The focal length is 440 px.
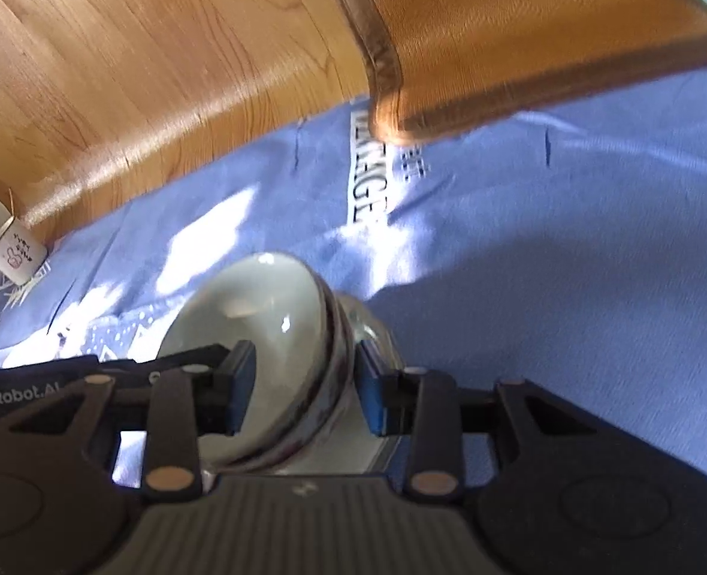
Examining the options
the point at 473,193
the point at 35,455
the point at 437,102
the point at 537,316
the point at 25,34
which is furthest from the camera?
the point at 25,34

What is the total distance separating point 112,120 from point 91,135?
0.05m

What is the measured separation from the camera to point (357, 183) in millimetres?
325

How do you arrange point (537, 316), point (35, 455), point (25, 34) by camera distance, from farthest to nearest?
point (25, 34) → point (537, 316) → point (35, 455)

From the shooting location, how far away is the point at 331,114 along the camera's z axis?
423mm

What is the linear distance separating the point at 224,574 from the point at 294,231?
0.964ft

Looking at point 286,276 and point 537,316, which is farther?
point 537,316

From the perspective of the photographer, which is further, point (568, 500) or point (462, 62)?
point (462, 62)

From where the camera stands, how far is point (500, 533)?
0.05m

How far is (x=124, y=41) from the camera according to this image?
43.0cm

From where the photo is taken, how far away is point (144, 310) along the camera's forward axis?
1.152 ft

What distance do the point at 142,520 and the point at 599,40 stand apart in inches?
16.33

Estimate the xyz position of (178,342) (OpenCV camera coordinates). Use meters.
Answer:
(-0.073, 0.024, 0.176)

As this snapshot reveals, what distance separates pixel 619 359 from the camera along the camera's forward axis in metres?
0.17

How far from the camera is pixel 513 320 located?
204 millimetres

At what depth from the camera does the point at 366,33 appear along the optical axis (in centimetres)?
40.8

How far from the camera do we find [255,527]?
4.9cm

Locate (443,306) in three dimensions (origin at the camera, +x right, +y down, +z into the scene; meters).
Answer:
(0.046, 0.010, 0.226)

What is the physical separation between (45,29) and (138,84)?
15.9 cm

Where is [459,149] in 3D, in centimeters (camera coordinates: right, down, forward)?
(7.6, -9.4, 29.4)

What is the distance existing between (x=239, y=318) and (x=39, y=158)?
639mm

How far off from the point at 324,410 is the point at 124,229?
46.1cm

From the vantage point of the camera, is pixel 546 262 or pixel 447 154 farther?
pixel 447 154
